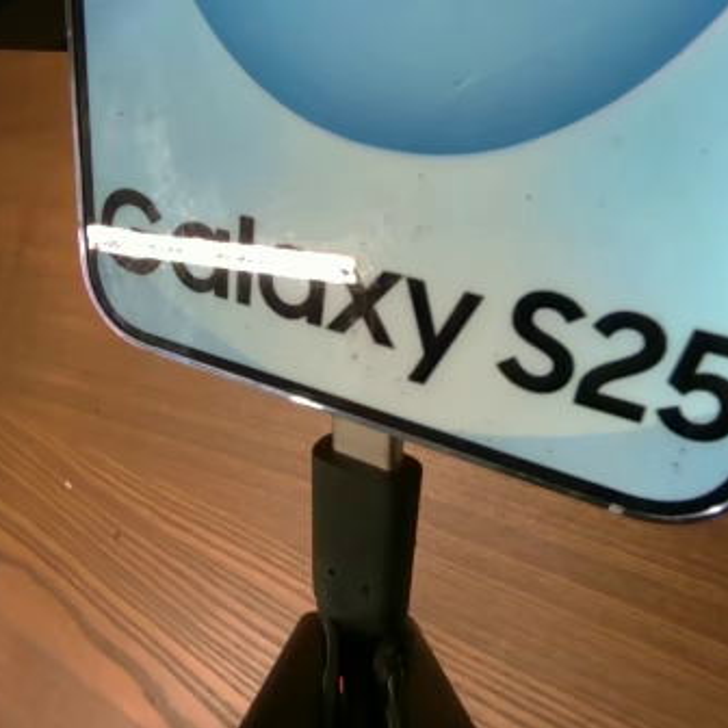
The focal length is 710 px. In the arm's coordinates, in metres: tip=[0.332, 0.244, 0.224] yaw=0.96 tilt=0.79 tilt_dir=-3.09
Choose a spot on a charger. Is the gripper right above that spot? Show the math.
Charger: at (365, 534)
Going straight down, the gripper lands at: (659, 554)
Gap right in the image ~ 0.009 m (measured in the arm's xy plane; from this camera angle, the point appears left of the landing spot)
Gap up in the image ~ 0.016 m
Image right, in the arm's axes = (cos(yaw), sin(yaw)) = (cos(0.96), sin(0.96)) = (0.574, 0.819)
Image up, in the arm's axes = (-sin(yaw), cos(yaw)) = (-0.819, 0.574)
Move = gap right * image right + gap up * image up = 0.009 * (0.574, 0.819) + 0.016 * (-0.819, 0.574) = (-0.008, 0.017) m
Goal = tip + move = (0.332, 0.244) + (-0.008, 0.017) = (0.324, 0.261) m
Distance to move = sqrt((-0.008)**2 + 0.017**2) = 0.019 m
Lined up (within 0.02 m)? 0.019 < 0.02, so yes
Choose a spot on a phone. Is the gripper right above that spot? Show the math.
Phone: at (499, 174)
Going straight down, the gripper lands at: (659, 554)
Gap right in the image ~ 0.034 m (measured in the arm's xy plane; from this camera angle, the point appears left of the landing spot)
Gap up in the image ~ 0.045 m
Image right, in the arm's axes = (cos(yaw), sin(yaw)) = (cos(0.96), sin(0.96)) = (0.574, 0.819)
Image up, in the arm's axes = (-sin(yaw), cos(yaw)) = (-0.819, 0.574)
Move = gap right * image right + gap up * image up = 0.034 * (0.574, 0.819) + 0.045 * (-0.819, 0.574) = (-0.017, 0.054) m
Goal = tip + move = (0.332, 0.244) + (-0.017, 0.054) = (0.315, 0.298) m
Distance to move = sqrt((-0.017)**2 + 0.054**2) = 0.057 m
Lined up (within 0.02 m)? 0.057 >= 0.02, so no
